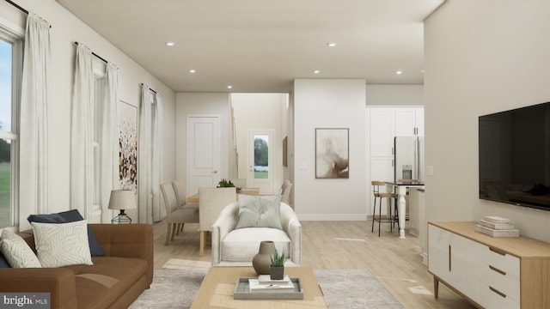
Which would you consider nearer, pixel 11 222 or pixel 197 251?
pixel 11 222

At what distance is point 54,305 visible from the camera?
212 centimetres

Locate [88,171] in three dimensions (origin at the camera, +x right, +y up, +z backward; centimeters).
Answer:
(-212, -19, -465)

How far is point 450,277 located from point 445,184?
1.31 m

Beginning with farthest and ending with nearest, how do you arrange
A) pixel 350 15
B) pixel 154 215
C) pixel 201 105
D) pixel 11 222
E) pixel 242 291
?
pixel 201 105, pixel 154 215, pixel 350 15, pixel 11 222, pixel 242 291

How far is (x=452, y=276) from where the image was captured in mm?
3096

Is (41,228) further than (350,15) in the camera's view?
No

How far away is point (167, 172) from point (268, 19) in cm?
514

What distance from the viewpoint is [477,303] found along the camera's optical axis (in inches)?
107

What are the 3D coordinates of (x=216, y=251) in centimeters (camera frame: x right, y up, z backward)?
(-54, -89, -373)

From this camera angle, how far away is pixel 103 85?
5.40m

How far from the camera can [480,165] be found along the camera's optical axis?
347cm

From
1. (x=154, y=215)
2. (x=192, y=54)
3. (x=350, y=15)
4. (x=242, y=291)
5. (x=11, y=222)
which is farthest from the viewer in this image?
(x=154, y=215)

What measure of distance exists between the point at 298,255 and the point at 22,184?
2.49m

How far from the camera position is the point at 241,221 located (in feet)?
14.1

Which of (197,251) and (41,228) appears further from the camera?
(197,251)

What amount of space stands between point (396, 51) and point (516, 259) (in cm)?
439

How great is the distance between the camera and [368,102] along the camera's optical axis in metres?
8.73

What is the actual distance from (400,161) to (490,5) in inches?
204

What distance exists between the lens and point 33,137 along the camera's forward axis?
359cm

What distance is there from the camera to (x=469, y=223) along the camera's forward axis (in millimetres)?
3453

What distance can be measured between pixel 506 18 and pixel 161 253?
4.55 m

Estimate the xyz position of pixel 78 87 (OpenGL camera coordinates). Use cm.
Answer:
(-217, 74, -450)
